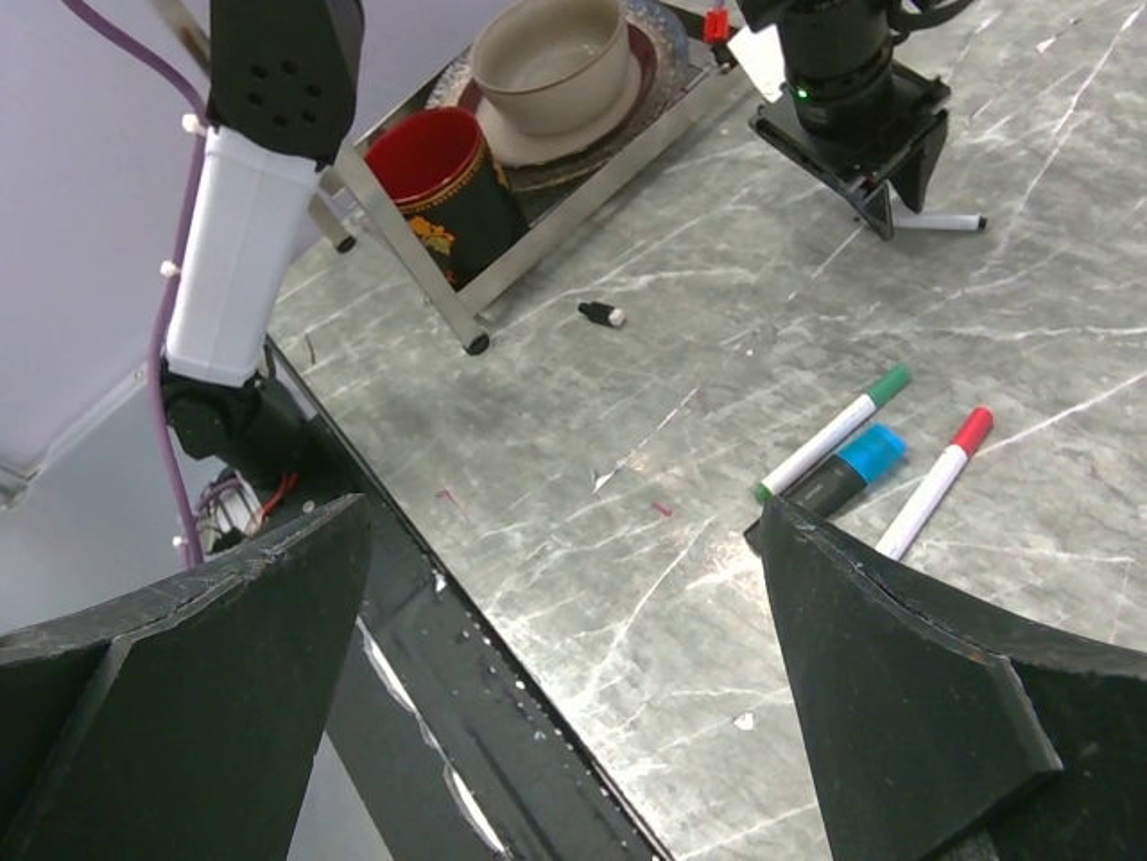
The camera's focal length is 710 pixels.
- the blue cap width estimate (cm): 3.3
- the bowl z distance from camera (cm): 67.3
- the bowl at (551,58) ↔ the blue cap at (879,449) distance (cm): 49.7
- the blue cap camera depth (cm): 40.8
